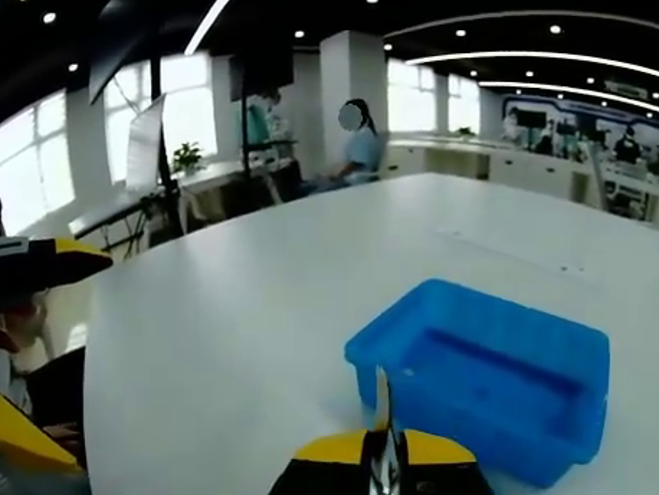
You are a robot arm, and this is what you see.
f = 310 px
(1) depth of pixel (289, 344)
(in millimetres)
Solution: 280 mm
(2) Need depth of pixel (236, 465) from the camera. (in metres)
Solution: 0.161 m
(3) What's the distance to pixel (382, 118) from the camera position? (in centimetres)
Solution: 398.8 cm
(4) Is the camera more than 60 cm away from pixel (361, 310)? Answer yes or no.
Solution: No
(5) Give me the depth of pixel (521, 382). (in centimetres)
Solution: 18.8 cm
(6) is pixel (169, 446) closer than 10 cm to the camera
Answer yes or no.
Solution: No
